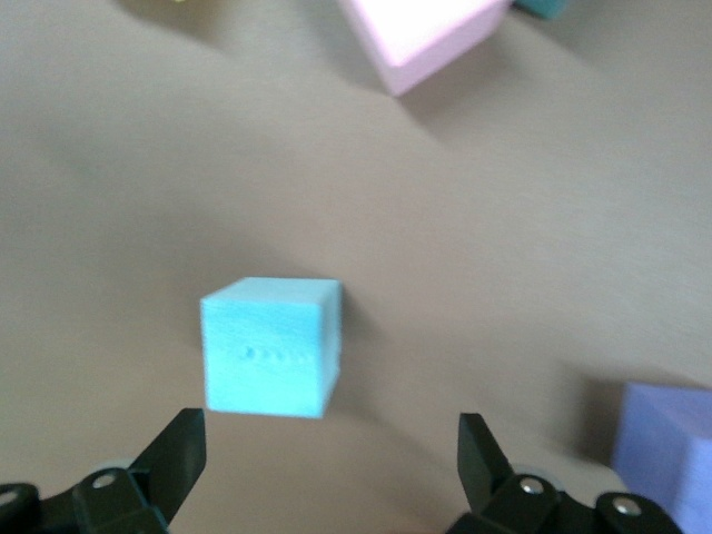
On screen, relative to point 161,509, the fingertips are higher.
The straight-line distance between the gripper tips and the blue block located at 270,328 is 0.063 metres.
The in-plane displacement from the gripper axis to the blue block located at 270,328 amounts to 0.032 metres left and 0.031 metres up.
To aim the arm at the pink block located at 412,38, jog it 0.032 metres right and 0.158 metres up.
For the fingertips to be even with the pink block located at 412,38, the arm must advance 0.030 metres.
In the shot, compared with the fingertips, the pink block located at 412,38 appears higher.
